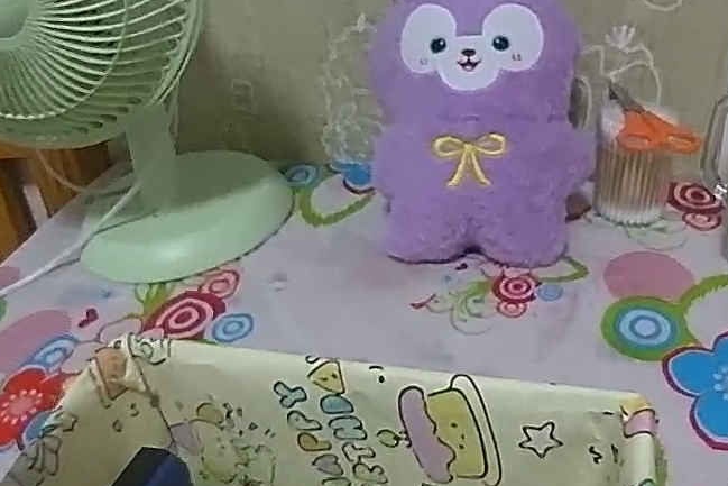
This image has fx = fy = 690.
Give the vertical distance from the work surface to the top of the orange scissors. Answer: Its top is 8.1cm up.
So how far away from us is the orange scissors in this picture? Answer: The camera is 42.3cm from the orange scissors.
